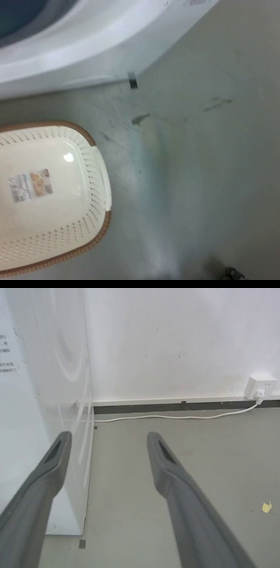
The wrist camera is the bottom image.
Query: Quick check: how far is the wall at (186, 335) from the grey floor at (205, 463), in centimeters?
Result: 44.4 cm
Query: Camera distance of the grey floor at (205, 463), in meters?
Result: 0.687 m
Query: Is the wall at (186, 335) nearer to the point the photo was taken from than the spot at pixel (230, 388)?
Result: Yes
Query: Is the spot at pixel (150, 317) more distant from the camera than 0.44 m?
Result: Yes
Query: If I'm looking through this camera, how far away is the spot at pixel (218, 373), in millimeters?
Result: 803 mm
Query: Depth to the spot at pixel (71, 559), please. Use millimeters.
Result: 434 mm
